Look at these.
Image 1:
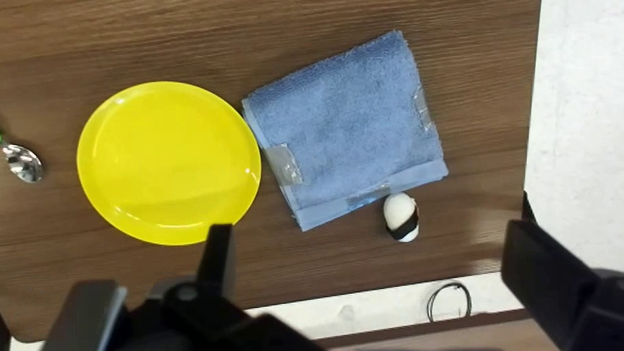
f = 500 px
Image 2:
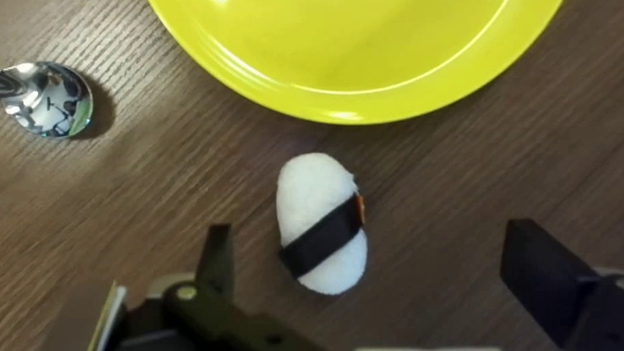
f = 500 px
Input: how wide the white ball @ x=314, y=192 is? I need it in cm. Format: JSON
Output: {"result_cm": 3.3}
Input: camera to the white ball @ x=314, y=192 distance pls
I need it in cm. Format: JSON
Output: {"result_cm": 18.7}
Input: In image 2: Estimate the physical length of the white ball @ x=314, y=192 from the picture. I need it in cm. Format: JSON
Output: {"result_cm": 5.7}
